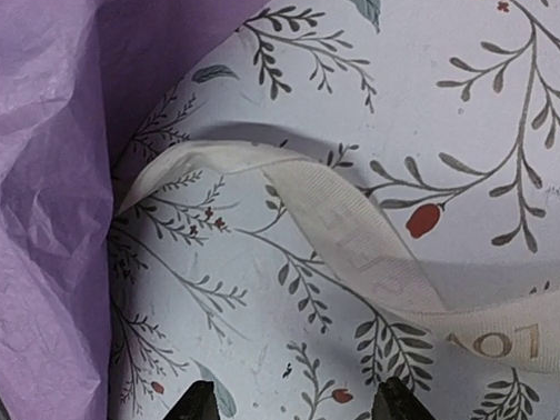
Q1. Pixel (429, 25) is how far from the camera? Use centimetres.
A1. About 10.3 centimetres.

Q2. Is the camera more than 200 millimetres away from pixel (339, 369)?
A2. No.

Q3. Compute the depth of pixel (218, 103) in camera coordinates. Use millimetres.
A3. About 142 millimetres.

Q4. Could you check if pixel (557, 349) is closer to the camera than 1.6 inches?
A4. No.

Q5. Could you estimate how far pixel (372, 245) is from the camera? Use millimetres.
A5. About 108 millimetres.

